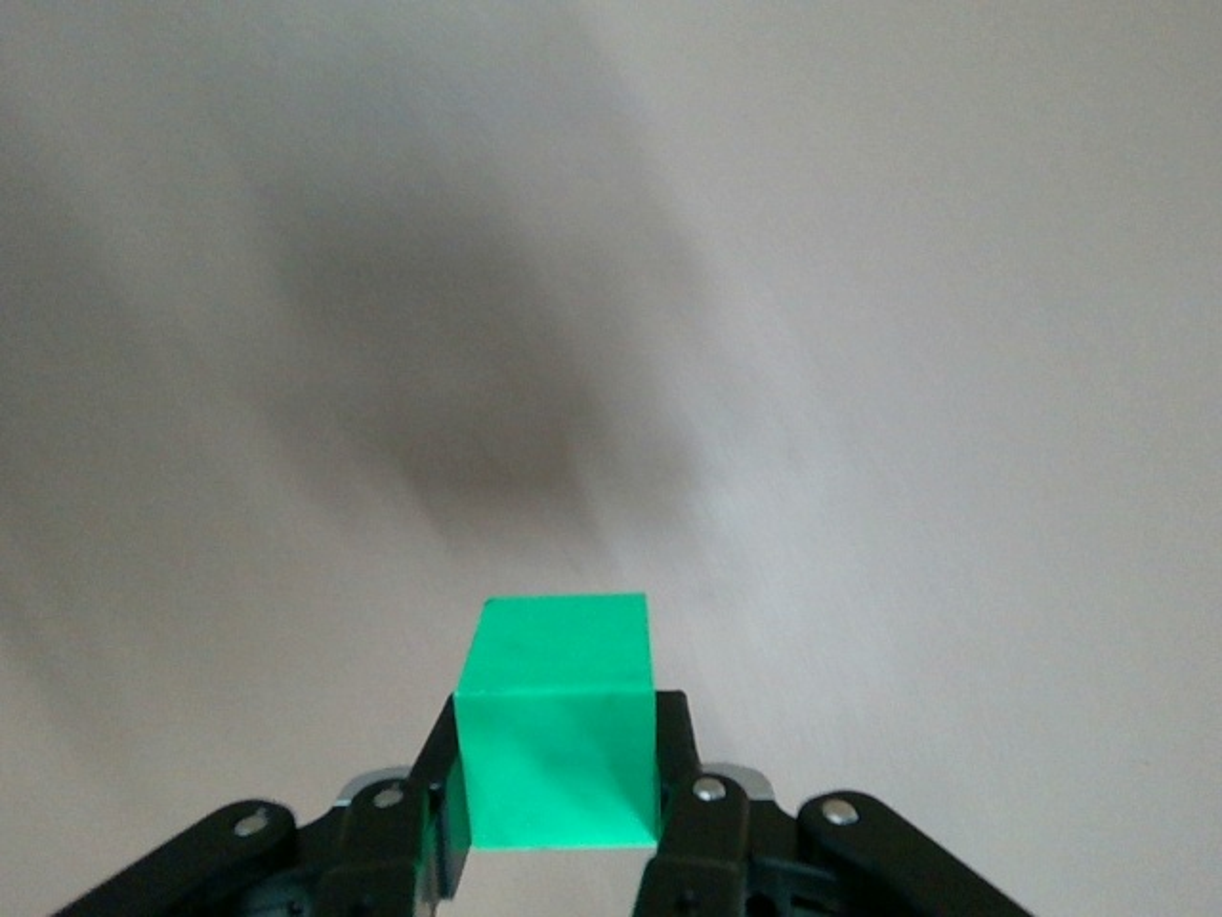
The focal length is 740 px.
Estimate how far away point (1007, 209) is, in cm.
22.6
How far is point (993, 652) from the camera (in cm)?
24.8
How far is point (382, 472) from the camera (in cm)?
24.0
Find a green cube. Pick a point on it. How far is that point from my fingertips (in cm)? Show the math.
Where the fingertips would meet: at (567, 730), depth ≈ 16.4 cm
Green cube: at (562, 736), depth ≈ 12.5 cm
Ahead = object depth - fingertip depth = 12.5 - 16.4 = -3.9 cm
Right of the fingertips ≈ 0.2 cm
Down from the fingertips ≈ -1.3 cm
Straight-line distance = √(ahead² + right² + down²) = √((-3.9)² + 0.2² + (-1.3)²) = 4.1 cm
